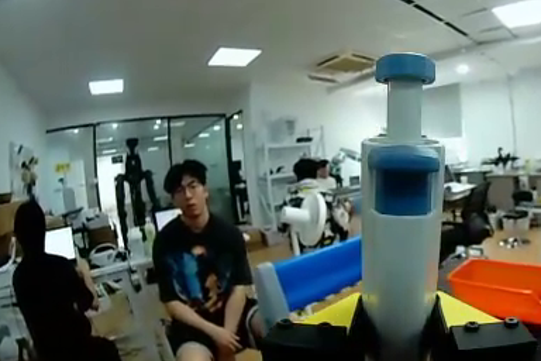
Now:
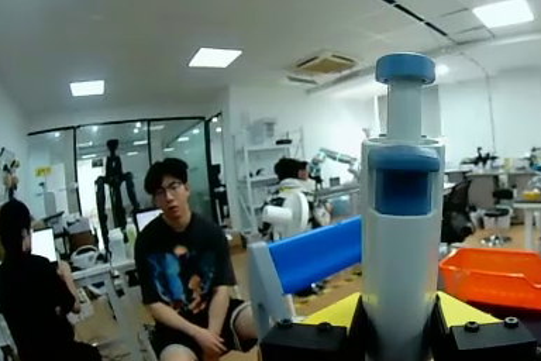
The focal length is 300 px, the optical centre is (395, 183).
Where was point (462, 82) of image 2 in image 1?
[483, 82]
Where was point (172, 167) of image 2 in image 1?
[190, 168]
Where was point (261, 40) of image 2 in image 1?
[280, 39]
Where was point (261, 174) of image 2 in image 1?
[281, 171]
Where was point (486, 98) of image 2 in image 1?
[507, 97]
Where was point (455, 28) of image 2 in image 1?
[476, 28]
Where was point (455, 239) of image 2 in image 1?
[472, 241]
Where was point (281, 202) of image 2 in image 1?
[299, 202]
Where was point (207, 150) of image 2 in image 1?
[228, 146]
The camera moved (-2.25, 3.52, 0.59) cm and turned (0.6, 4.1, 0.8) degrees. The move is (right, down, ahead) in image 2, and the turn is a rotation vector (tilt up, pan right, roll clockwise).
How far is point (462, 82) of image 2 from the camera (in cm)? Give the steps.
Match in image 1: (483, 82)
Lens distortion: too large to triangulate
Depth by eye ≈ 540.5 cm
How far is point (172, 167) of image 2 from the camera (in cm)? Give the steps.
Match in image 1: (190, 168)
Lens distortion: too large to triangulate
Depth by eye ≈ 101.8 cm
